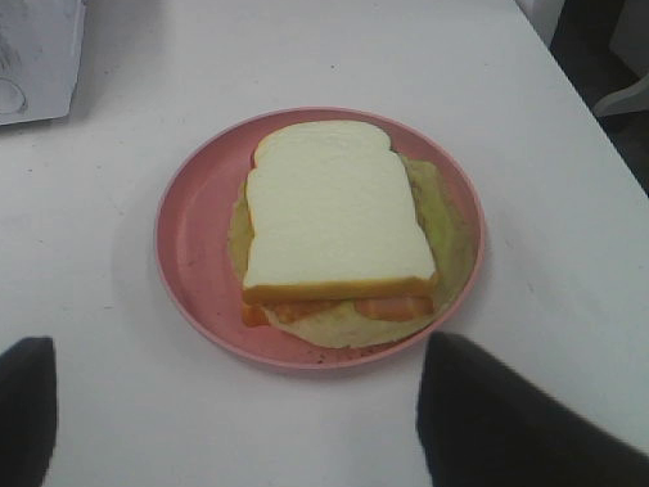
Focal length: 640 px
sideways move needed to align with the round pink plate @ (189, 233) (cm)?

left by 2.7 cm

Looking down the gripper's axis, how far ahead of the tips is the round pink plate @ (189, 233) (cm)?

about 31.1 cm

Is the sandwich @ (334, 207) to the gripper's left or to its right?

right

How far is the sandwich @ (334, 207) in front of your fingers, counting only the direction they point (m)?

about 0.266 m

